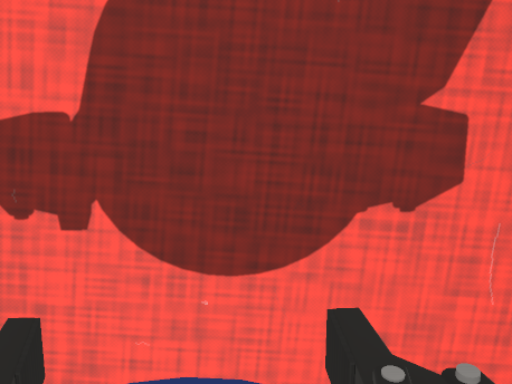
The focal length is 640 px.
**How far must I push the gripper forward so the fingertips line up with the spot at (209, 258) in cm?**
5.4 centimeters.

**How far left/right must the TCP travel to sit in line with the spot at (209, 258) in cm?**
0.9 centimeters right.

